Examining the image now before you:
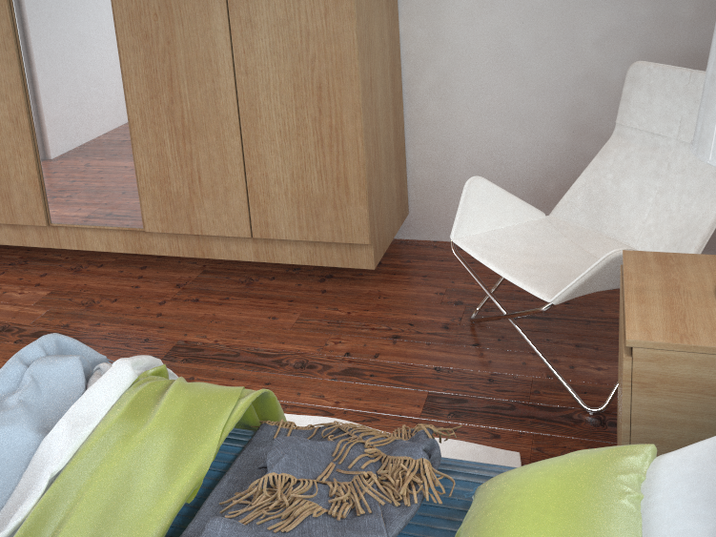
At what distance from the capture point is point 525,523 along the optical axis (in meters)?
1.25

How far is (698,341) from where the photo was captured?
1.61 meters

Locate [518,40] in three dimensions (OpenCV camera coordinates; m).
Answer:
(0.59, -0.84, 3.02)

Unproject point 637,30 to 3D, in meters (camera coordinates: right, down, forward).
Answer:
(0.99, -0.84, 2.91)

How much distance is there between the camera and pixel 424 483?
151 cm

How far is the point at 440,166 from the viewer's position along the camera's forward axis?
10.9 ft

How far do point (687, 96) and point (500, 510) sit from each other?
5.31ft

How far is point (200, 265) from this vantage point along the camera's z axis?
132 inches

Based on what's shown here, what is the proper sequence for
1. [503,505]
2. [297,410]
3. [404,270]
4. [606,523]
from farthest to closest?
[404,270]
[297,410]
[503,505]
[606,523]

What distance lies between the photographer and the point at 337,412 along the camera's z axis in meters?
2.39

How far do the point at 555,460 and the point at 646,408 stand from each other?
1.24 ft

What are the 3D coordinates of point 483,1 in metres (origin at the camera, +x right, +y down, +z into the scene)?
(0.47, -0.98, 3.00)

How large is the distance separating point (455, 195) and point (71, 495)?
2.15m

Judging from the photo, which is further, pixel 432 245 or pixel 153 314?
pixel 432 245

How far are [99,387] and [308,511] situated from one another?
592 mm

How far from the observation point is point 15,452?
5.49 ft

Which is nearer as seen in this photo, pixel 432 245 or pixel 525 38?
pixel 525 38

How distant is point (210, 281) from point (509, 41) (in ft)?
4.76

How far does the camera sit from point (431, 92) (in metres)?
3.20

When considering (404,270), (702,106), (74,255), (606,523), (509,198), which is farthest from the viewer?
(74,255)

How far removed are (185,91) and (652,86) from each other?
153 cm

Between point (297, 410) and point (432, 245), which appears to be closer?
point (297, 410)

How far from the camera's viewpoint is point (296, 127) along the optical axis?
9.07 feet
